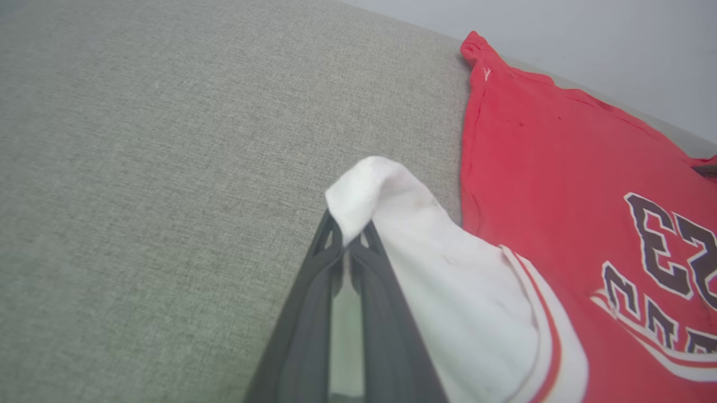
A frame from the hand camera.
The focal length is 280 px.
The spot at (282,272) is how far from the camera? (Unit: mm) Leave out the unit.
131
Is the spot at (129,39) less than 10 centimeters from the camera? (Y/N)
N
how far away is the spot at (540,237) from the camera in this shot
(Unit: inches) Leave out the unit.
6.6
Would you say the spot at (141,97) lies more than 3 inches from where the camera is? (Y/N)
Y
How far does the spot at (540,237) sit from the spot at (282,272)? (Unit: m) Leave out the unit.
0.156
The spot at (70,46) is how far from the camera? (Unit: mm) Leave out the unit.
188
